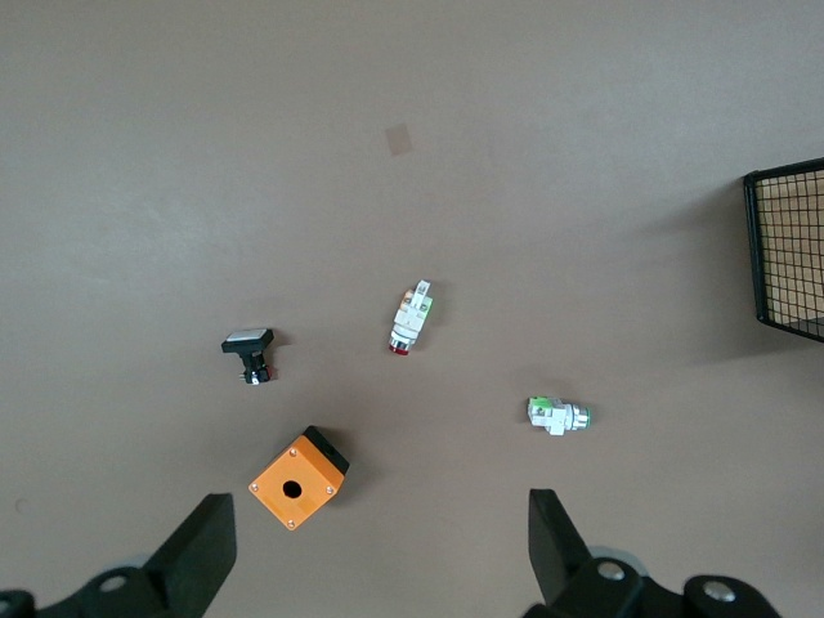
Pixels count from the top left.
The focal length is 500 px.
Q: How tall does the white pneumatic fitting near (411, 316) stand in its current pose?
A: 3.7 cm
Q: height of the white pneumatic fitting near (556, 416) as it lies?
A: 3.6 cm
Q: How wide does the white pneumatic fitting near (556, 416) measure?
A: 3.7 cm
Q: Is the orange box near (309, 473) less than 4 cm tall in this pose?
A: no
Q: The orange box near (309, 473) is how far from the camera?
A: 54.8 cm
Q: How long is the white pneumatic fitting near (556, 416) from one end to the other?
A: 6.7 cm
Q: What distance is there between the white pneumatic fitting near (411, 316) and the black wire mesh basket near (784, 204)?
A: 38.6 cm
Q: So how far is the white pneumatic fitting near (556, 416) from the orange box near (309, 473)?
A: 27.6 cm
